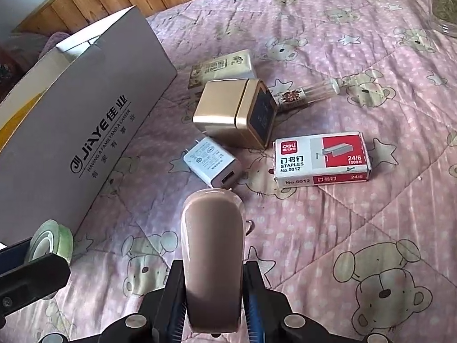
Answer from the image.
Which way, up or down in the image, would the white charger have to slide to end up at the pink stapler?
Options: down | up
down

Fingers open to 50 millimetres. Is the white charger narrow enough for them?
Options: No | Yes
Yes

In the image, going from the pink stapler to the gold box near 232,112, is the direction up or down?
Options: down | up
up

